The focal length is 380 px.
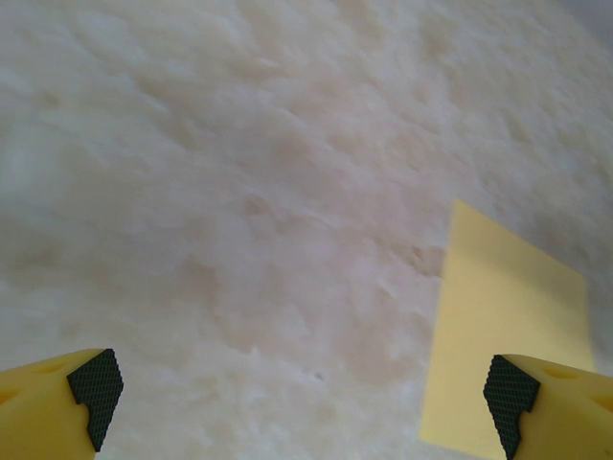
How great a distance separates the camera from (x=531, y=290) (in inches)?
13.38

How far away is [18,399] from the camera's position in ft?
0.221

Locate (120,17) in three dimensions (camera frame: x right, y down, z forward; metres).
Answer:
(-0.107, -0.128, 0.222)

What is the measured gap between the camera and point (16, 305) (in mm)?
170

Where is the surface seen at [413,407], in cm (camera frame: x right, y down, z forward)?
(7.7, 11.9, 25.5)

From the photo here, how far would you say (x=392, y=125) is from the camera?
0.999 feet

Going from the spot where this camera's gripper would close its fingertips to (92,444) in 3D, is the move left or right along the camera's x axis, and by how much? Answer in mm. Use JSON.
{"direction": "left", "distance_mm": 48}

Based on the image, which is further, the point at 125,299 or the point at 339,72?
the point at 339,72

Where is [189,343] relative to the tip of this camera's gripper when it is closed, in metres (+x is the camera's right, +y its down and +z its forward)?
(-0.060, 0.024, 0.106)

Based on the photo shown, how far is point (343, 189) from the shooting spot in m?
0.269

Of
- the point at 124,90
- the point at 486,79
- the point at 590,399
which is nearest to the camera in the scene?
the point at 590,399

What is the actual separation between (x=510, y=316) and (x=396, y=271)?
0.415 feet

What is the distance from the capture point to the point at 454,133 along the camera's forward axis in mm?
338

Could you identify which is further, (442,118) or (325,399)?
(442,118)

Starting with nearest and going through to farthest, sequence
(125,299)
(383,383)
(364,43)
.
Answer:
(125,299) < (383,383) < (364,43)

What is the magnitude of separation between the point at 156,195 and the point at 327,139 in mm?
126

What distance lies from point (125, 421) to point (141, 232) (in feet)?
0.307

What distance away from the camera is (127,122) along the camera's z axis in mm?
211

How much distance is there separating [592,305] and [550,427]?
0.398 meters

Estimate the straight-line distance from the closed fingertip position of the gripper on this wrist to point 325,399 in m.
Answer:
0.151

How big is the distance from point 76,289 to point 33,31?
0.459 ft

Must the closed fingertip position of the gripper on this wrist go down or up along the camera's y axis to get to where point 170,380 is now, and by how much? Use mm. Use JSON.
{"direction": "down", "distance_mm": 41}

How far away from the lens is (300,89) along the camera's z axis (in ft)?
0.888

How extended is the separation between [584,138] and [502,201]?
0.663 ft

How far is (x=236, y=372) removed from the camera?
0.682ft

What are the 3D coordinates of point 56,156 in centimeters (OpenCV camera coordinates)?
(-12.4, -3.9, 19.1)

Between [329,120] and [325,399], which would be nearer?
[325,399]
